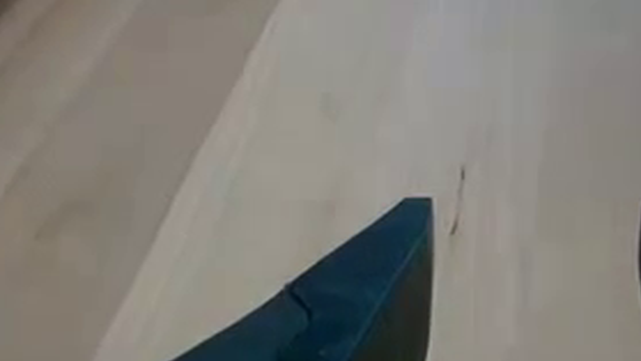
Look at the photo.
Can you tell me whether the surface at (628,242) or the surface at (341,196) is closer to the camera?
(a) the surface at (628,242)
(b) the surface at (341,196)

(a)

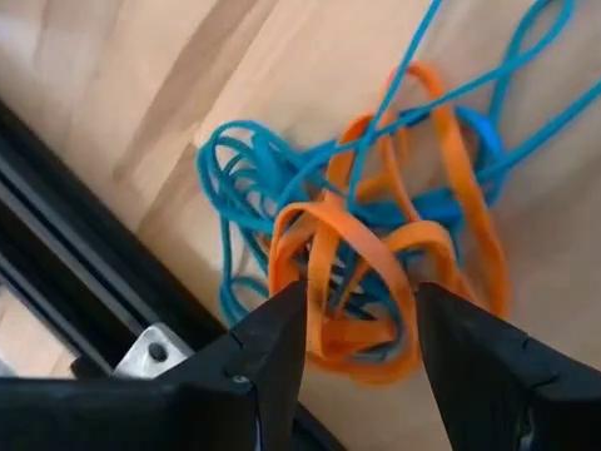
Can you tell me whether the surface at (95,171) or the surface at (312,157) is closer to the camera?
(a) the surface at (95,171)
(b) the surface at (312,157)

(b)

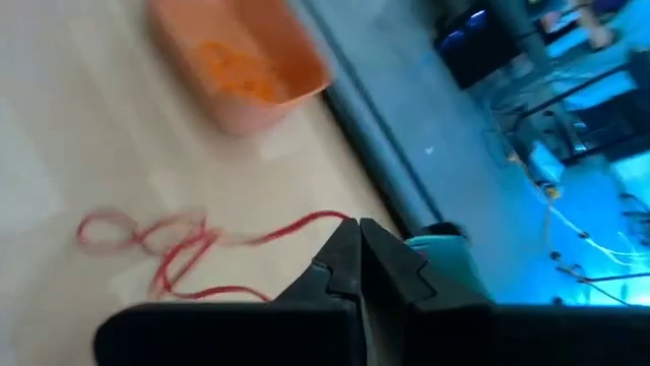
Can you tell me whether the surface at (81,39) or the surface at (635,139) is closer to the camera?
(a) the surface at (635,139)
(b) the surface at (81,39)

(b)

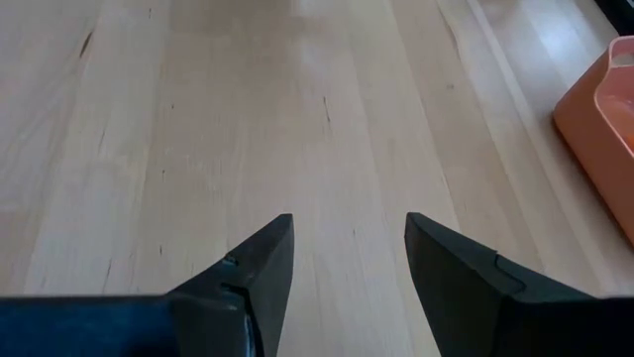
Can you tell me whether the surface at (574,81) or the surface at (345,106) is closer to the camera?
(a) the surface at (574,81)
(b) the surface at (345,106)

(b)

